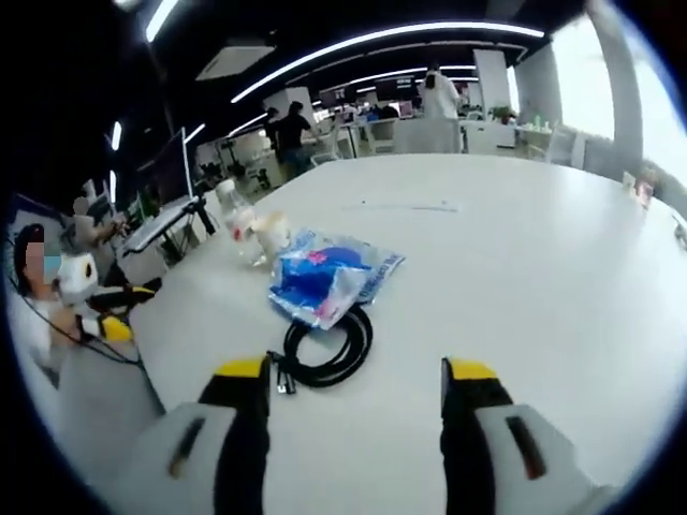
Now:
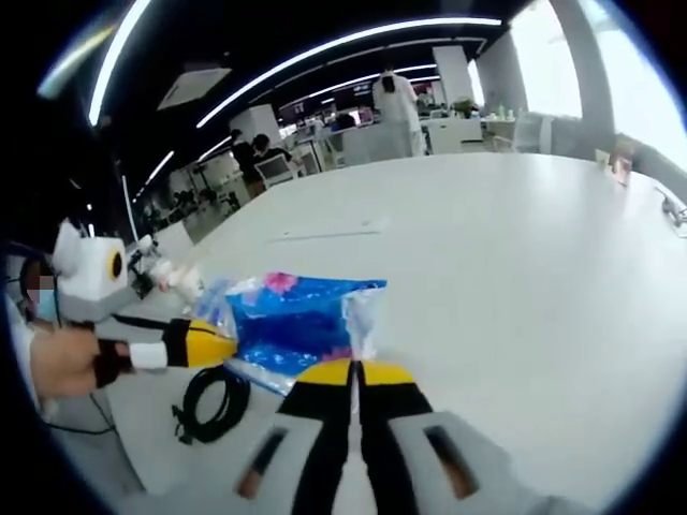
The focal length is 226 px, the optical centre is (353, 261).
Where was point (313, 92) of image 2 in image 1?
[353, 80]
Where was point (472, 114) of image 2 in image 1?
[510, 120]
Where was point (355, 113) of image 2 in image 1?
[396, 105]
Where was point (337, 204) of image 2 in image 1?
[408, 184]
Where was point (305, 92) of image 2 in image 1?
[344, 79]
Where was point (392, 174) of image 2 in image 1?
[451, 166]
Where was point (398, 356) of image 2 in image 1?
[502, 296]
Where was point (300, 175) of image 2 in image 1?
[336, 159]
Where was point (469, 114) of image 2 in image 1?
[507, 120]
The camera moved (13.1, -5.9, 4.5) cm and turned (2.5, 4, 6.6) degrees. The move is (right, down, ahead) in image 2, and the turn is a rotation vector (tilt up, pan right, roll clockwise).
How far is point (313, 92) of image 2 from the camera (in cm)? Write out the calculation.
Same point in image 1: (353, 80)
Lens distortion: too large to triangulate
Depth by eye ~ 426.9 cm
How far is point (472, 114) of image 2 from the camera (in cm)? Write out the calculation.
Same point in image 1: (510, 120)
Lens distortion: too large to triangulate
Depth by eye ~ 221.7 cm
